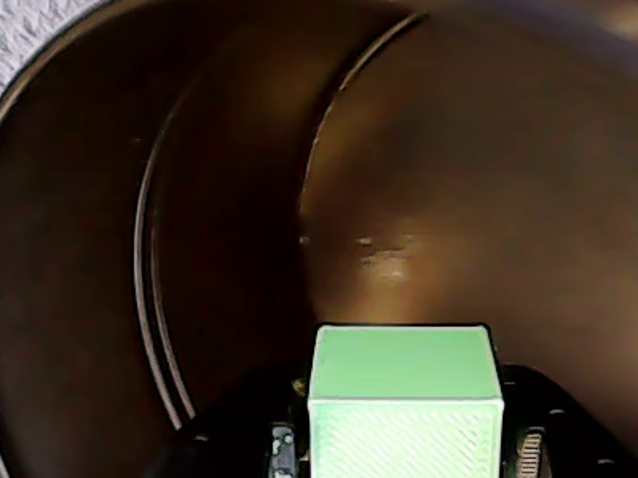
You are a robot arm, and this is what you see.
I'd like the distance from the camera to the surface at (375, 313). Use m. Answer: The surface at (375, 313) sits about 0.219 meters away.
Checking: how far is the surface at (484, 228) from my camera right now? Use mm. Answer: 198 millimeters or so.
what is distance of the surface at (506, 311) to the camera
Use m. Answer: That's 0.201 meters.
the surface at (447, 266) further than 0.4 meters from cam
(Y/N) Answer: N
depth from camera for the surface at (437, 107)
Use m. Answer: Approximately 0.194 meters.
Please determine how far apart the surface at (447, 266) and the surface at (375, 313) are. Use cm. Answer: ~2.4 centimeters
